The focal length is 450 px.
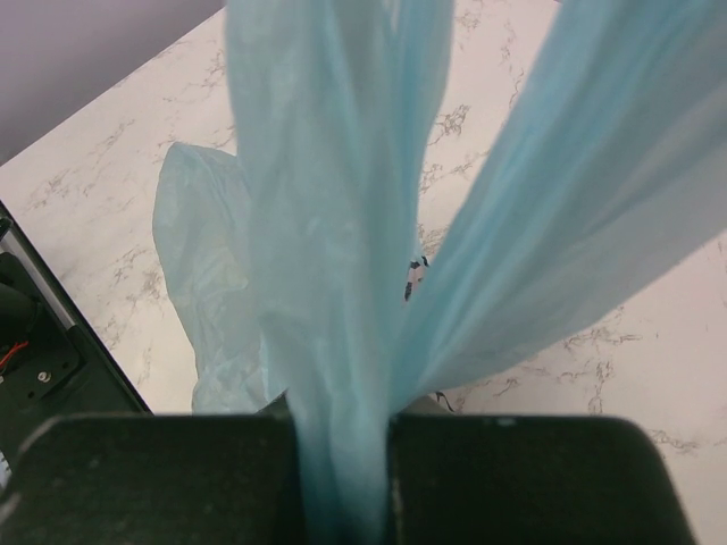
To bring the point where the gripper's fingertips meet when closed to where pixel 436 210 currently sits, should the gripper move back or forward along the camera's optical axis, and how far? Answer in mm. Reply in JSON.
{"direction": "forward", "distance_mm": 326}

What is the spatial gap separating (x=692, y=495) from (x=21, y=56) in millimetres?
893

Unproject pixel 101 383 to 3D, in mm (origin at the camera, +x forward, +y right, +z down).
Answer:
(438, -258, 109)

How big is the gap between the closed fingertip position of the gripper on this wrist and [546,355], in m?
0.301

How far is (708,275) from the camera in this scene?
15.93 inches

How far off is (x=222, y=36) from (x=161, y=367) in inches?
19.61

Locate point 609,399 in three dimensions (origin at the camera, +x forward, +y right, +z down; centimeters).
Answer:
(37.1, 20.9, 10.6)

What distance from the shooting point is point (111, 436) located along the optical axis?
0.110 feet

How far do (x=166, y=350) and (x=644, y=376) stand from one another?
445mm

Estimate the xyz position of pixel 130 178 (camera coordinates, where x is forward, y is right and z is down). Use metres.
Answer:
(0.558, -0.293, -0.120)

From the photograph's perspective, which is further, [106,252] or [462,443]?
[106,252]

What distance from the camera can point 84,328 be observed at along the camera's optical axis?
1.546 feet

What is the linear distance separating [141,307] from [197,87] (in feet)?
1.074

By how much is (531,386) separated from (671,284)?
0.544ft

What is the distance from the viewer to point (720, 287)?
15.68 inches

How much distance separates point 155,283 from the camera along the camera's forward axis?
0.485m

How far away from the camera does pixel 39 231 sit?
0.541 metres

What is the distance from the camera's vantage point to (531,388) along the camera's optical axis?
0.384 metres

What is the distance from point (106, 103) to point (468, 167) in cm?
51.9

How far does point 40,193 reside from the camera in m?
0.569

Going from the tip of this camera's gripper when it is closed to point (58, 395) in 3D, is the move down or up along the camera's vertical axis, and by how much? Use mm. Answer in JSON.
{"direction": "down", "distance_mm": 101}

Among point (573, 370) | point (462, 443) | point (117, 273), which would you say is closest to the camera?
point (462, 443)

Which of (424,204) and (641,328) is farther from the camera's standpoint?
(424,204)

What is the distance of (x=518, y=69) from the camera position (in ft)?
1.795

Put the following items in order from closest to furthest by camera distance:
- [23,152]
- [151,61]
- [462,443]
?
[462,443], [23,152], [151,61]

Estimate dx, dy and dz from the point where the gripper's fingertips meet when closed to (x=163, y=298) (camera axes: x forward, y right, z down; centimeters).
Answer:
(32.7, -21.2, 0.6)
